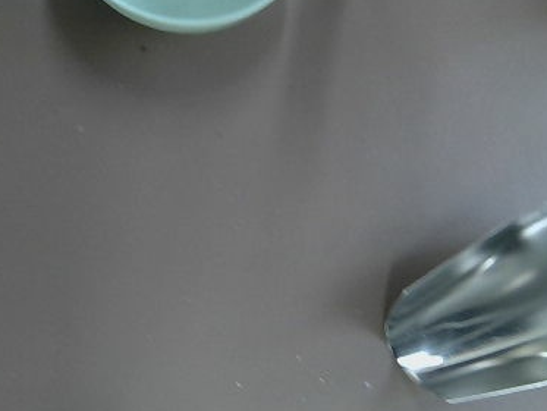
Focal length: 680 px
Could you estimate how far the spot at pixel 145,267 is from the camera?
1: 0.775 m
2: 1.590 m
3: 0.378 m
3
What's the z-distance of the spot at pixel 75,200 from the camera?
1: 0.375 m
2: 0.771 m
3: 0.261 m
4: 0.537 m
1
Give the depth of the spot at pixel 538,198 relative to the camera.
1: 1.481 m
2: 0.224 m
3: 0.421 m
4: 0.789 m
3
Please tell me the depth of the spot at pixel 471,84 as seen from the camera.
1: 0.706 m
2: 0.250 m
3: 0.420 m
3
